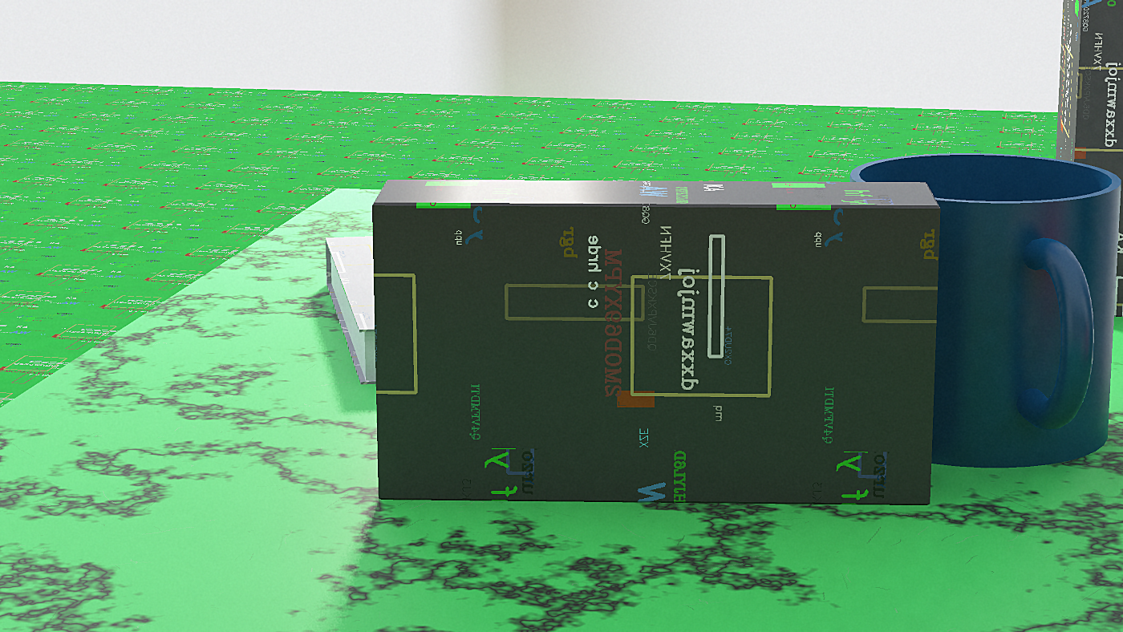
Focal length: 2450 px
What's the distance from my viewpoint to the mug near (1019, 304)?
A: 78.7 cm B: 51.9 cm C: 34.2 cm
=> A
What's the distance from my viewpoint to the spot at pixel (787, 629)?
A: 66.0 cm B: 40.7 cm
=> A
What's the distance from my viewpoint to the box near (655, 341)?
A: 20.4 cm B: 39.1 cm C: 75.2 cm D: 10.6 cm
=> C
